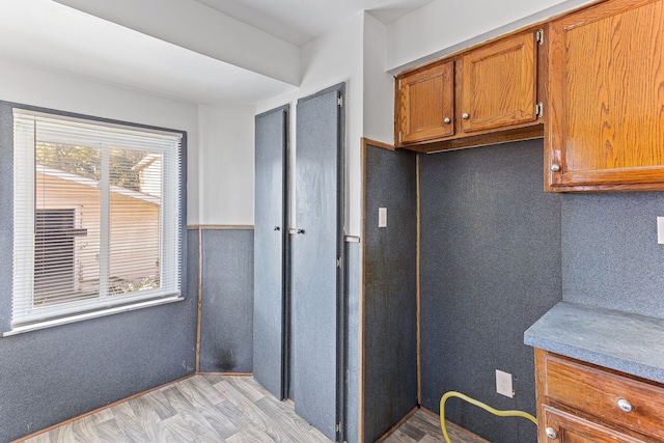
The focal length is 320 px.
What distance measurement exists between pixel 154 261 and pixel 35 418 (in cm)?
113

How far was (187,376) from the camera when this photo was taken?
2.65 m

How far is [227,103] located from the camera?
264cm

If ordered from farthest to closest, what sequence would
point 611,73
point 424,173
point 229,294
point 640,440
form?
point 229,294 > point 424,173 > point 611,73 > point 640,440

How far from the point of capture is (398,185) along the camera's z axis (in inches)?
82.7

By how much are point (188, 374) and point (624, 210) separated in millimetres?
3048

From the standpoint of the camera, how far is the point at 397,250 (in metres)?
2.10

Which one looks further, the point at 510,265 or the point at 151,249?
the point at 151,249

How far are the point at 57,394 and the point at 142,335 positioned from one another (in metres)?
0.55

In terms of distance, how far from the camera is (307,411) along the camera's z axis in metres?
2.13

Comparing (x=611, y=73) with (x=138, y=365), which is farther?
(x=138, y=365)

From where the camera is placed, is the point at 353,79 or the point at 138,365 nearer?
the point at 353,79

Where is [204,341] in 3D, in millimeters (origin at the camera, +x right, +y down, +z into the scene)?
(-1068, 1012, 2703)

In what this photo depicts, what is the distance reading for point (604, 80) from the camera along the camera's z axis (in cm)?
126

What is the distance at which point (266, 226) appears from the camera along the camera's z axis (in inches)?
98.5

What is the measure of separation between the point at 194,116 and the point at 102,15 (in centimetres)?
122

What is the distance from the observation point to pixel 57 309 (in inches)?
82.5

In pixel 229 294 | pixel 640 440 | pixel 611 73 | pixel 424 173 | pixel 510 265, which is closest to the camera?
pixel 640 440

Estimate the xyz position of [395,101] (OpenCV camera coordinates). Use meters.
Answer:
(0.40, -0.76, 2.04)

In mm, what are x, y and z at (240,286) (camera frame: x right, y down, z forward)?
(-770, 548, 2697)

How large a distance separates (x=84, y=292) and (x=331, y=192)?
183 cm

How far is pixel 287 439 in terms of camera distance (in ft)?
6.49

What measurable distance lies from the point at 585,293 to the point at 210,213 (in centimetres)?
255
